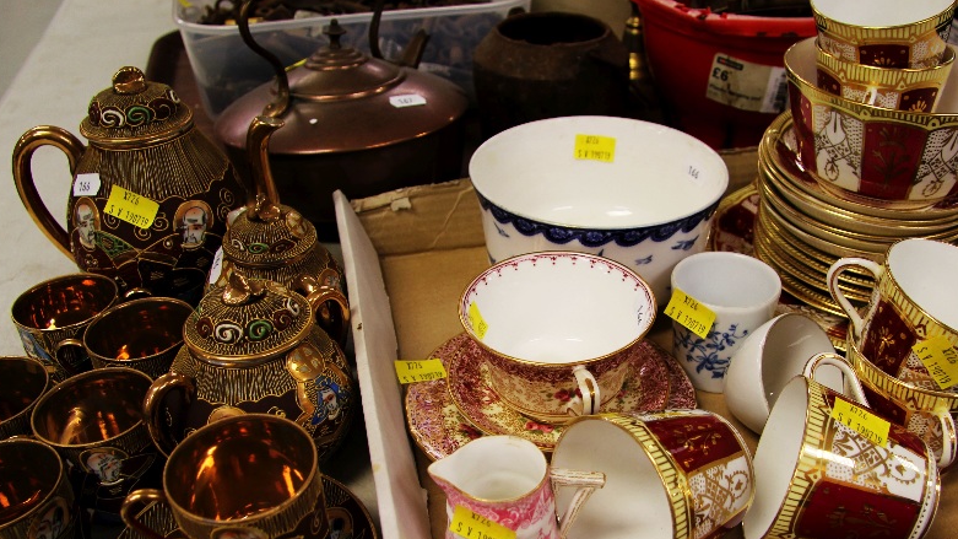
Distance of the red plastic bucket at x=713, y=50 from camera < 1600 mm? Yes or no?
Yes.
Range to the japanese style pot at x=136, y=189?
587 mm.
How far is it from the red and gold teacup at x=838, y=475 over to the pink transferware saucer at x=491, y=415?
181 mm.
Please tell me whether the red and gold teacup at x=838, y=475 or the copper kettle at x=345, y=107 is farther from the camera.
The copper kettle.
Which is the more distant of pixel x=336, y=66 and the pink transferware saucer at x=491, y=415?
Pixel x=336, y=66.
